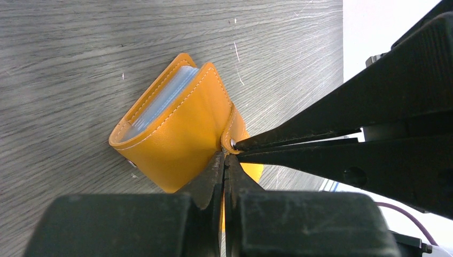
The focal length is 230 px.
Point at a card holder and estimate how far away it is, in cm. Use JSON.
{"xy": [169, 137], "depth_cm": 11.5}
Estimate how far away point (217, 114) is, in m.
0.140
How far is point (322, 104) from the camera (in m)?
0.097
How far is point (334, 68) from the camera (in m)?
0.435
